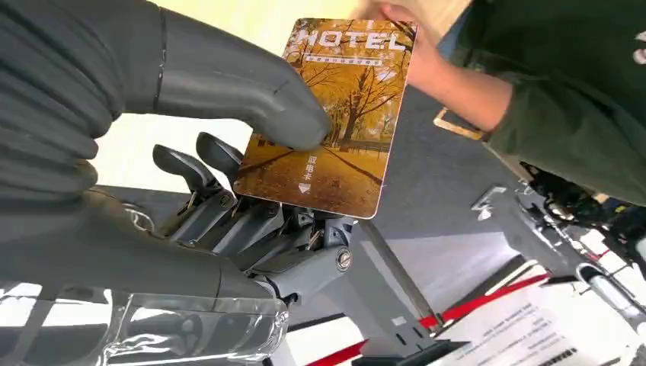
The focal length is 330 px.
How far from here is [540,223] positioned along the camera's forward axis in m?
1.760

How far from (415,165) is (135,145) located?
2093mm

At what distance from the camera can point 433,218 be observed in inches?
122.22

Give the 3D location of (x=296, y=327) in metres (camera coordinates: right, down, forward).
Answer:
(-0.283, 1.464, 3.396)

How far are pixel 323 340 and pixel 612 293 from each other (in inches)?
102.25

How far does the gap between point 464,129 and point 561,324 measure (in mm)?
5477

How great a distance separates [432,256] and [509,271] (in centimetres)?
329.4

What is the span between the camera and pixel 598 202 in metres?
1.605

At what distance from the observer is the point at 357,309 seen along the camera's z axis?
126.7cm

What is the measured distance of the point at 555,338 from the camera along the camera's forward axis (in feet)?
18.491

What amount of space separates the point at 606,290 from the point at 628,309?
0.094 metres

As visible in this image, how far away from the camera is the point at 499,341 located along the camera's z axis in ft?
20.151

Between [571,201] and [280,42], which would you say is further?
[571,201]

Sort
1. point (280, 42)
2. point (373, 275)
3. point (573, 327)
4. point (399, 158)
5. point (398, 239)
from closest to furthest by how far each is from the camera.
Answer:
1. point (280, 42)
2. point (373, 275)
3. point (399, 158)
4. point (398, 239)
5. point (573, 327)

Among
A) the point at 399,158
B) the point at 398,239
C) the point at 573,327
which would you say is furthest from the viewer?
the point at 573,327

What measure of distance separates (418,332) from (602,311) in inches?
240.89

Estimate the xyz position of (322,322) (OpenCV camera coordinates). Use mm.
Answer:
(-16, 1486, 3564)

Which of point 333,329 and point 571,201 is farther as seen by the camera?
point 333,329

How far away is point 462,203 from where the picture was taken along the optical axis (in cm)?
319.0

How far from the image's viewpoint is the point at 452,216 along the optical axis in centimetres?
330.2

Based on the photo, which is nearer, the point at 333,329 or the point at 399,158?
the point at 399,158

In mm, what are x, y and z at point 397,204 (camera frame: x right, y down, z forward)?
(567, 147, 2557)

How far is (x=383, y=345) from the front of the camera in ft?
3.805
